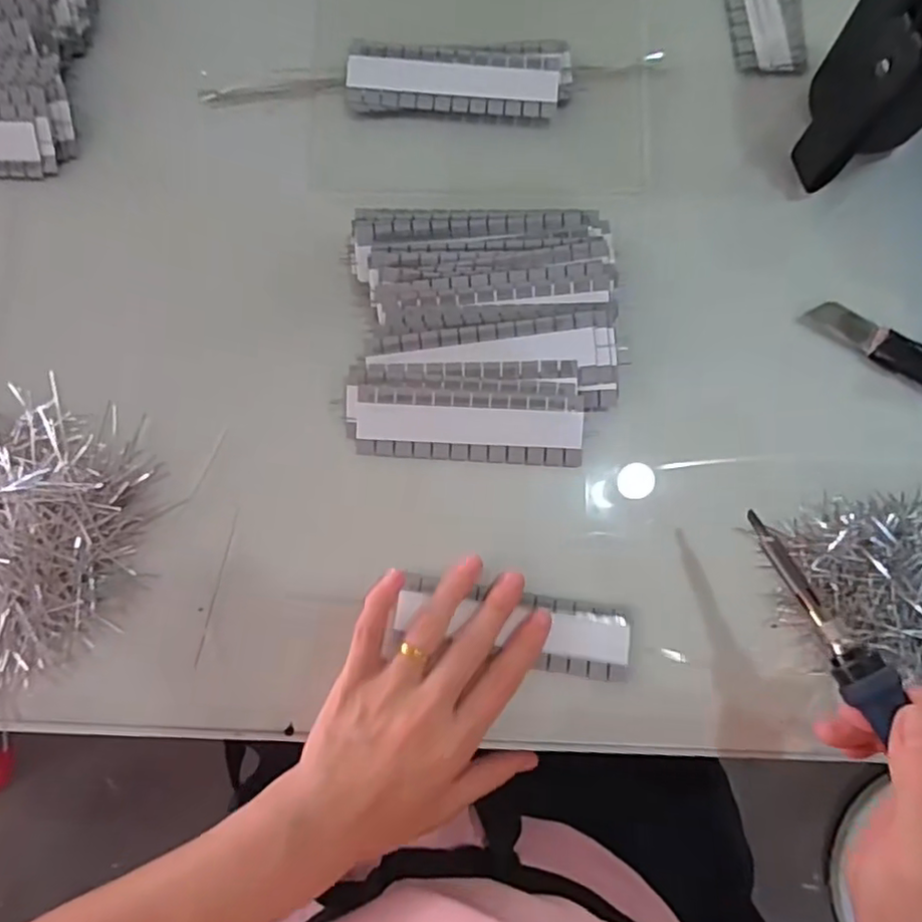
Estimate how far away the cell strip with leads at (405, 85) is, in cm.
38.1
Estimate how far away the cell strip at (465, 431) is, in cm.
35.2
